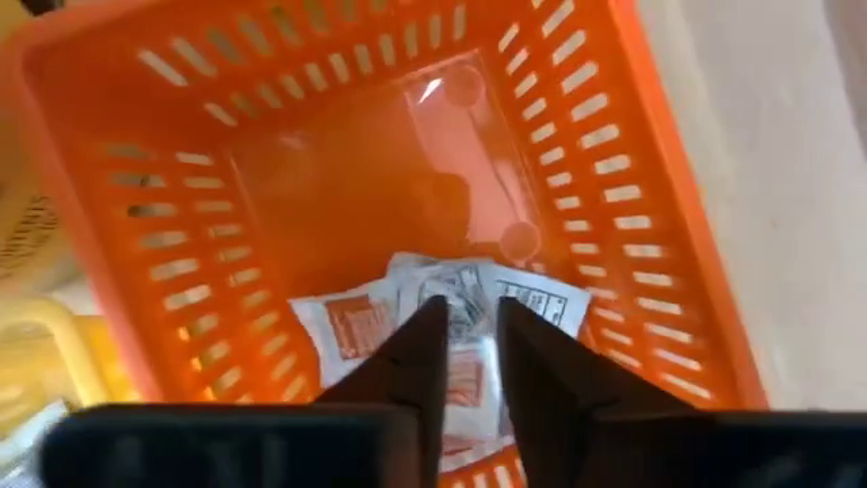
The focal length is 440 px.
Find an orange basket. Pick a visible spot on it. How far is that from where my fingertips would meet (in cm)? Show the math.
Where the fingertips would meet: at (476, 324), depth ≈ 11.0 cm
Orange basket: at (650, 204), depth ≈ 9.1 cm
Ahead = object depth - fingertip depth = 9.1 - 11.0 = -1.9 cm
Right of the fingertips ≈ 3.5 cm
Down from the fingertips ≈ -2.8 cm
Total distance = √(ahead² + right² + down²) = √((-1.9)² + 3.5² + (-2.8)²) = 4.9 cm
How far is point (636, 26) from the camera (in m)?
0.082
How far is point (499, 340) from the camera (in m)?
0.102
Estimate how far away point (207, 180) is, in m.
0.123
